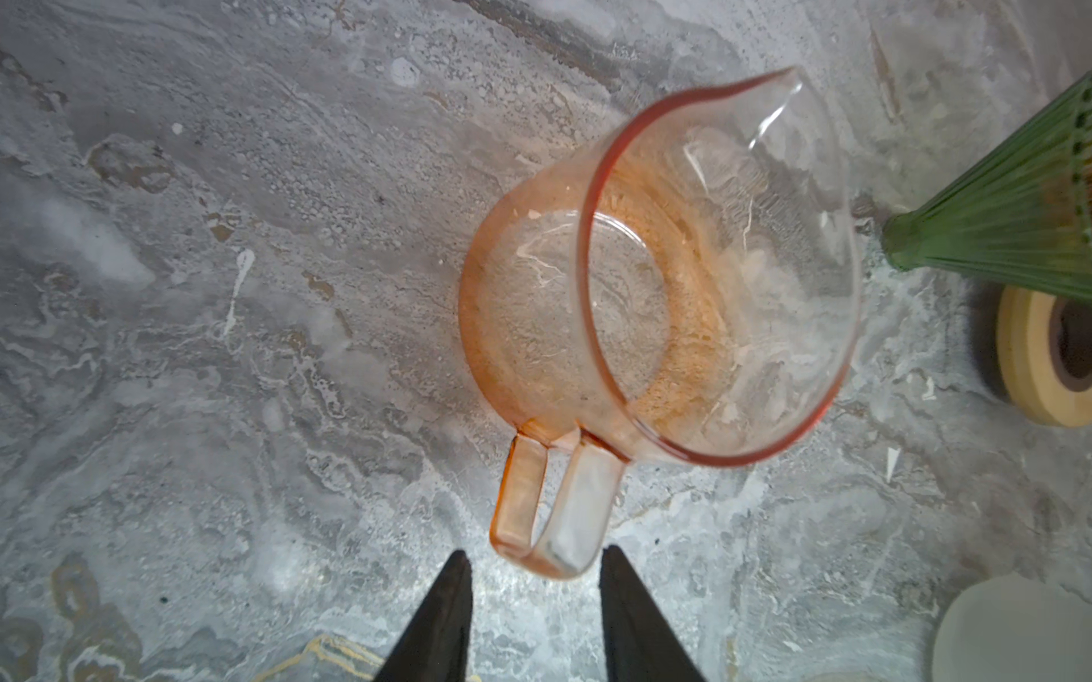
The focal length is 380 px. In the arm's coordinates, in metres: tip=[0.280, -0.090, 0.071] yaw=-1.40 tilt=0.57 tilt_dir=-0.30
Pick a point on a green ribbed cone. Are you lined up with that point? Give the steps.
Green ribbed cone: at (972, 242)
Going straight down, the gripper lands at: (488, 491)
Offset right in the image ≈ 0.215 m
Offset up in the image ≈ 0.100 m
Image right, in the arm's axes = (cos(yaw), sin(yaw)) = (cos(-1.40), sin(-1.40)) = (0.170, -0.985)
Image up, in the arm's axes = (-sin(yaw), cos(yaw)) = (0.985, 0.170)
Move = offset right × image right + offset up × image up = 0.215 × (0.170, -0.985) + 0.100 × (0.985, 0.170) = (0.135, -0.195) m
Target = tip + move = (0.280, -0.090) + (0.135, -0.195) = (0.415, -0.285) m
Length of the move = √(0.135² + (-0.195)²) = 0.237 m
Lined up (within 0.02 m)? 0.237 ≥ 0.02, so no
